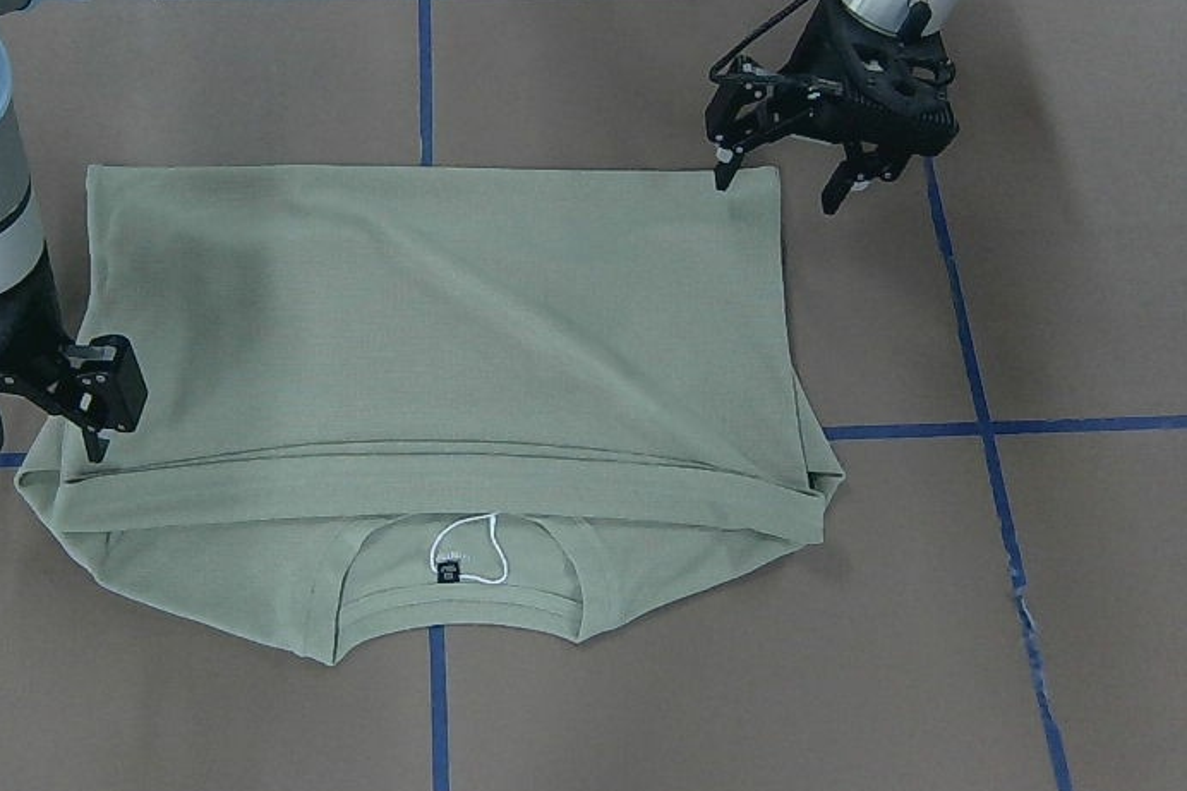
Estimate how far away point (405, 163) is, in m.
0.927
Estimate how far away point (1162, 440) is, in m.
0.859
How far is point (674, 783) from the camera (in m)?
0.748
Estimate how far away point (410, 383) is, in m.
0.846
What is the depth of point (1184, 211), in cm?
94.2
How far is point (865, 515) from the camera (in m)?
0.824
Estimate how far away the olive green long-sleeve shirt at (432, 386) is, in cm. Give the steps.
Physical size ≈ 32.7 cm
Endpoints: (432, 167), (432, 604)
Size in the image = 604 − 167 = 437 px
Focal length ≈ 1180 px
Distance from the camera = focal length × physical size ÷ size in the image = 1180 × 32.7 ÷ 437 = 88.3 cm
